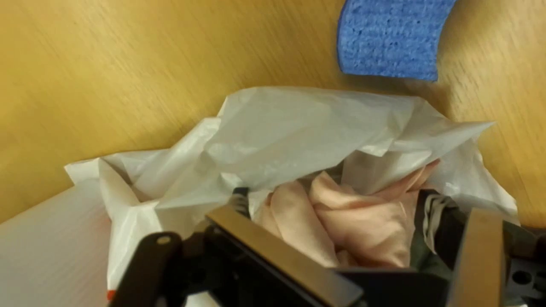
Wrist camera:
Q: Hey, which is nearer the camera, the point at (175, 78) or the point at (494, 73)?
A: the point at (494, 73)
